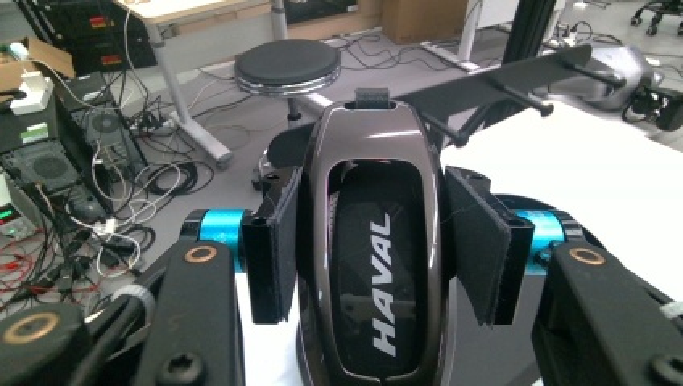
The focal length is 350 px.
estimated 3D distance, the glossy Haval key fob @ (372, 242) to pixel (350, 171) (m):
0.02
depth to the glossy Haval key fob @ (372, 242) (m):
0.09
depth reading for pixel (492, 209) (m):
0.08
pixel (42, 121) observed depth (m):
1.13
pixel (213, 153) camera depth (m):
1.47
line length pixel (213, 153) to pixel (42, 121) (m):
0.55
closest between pixel (350, 171) and pixel (136, 53):
pixel (350, 171)
closer one (pixel (190, 110), pixel (397, 50)):
pixel (190, 110)
